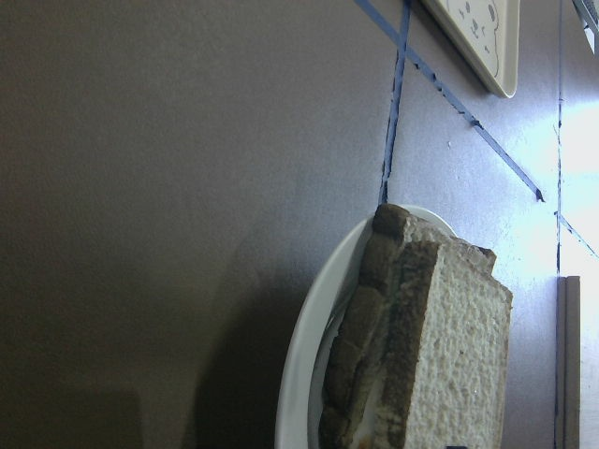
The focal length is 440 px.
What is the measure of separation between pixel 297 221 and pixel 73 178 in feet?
0.345

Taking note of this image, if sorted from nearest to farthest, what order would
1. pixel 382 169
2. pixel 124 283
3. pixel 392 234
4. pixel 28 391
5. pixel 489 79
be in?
pixel 28 391
pixel 124 283
pixel 392 234
pixel 382 169
pixel 489 79

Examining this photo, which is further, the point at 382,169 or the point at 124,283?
the point at 382,169

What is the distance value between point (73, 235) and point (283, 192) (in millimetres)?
98

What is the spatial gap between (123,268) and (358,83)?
0.179 metres

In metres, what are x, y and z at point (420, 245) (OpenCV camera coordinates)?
(0.053, 0.008, 0.189)

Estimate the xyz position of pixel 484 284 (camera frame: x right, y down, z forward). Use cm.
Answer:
(9.5, 3.0, 22.4)

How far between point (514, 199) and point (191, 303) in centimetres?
38.7

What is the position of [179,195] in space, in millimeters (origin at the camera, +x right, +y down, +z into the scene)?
(-48, -12, 172)

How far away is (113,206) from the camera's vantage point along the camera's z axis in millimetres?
153

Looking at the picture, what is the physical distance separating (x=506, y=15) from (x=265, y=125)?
38.9 centimetres

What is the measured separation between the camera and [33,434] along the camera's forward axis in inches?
5.16

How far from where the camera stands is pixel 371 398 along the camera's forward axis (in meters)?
0.177

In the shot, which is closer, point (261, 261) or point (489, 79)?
point (261, 261)

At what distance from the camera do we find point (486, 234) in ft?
1.283

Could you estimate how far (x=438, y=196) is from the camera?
0.328 m

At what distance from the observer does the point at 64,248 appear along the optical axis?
14.1 centimetres

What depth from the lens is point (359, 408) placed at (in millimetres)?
177

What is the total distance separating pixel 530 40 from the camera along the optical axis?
52.7cm

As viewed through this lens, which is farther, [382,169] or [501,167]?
[501,167]

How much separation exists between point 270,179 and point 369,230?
0.172 ft

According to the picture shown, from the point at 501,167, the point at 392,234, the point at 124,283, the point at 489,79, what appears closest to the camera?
the point at 124,283

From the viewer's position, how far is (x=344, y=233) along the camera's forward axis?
0.245 meters
